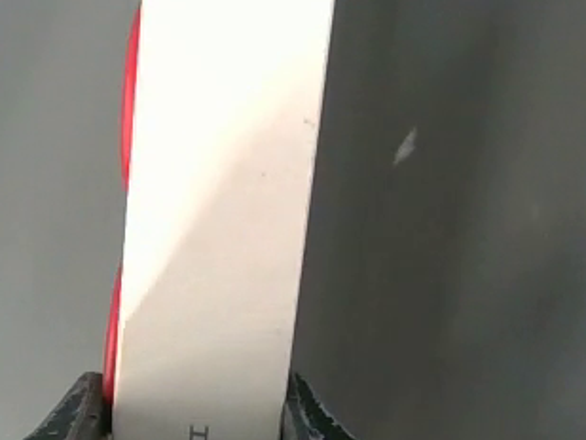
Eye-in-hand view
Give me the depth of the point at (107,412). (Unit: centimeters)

Close to 11.8 cm.

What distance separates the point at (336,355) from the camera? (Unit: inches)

Around 6.7 in.

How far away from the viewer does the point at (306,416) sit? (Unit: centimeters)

I'd say 11.6 cm.

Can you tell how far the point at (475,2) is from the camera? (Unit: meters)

I'd estimate 0.155 m.

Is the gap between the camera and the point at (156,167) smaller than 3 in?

No.

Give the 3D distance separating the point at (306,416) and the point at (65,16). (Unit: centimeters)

About 14.4 cm.

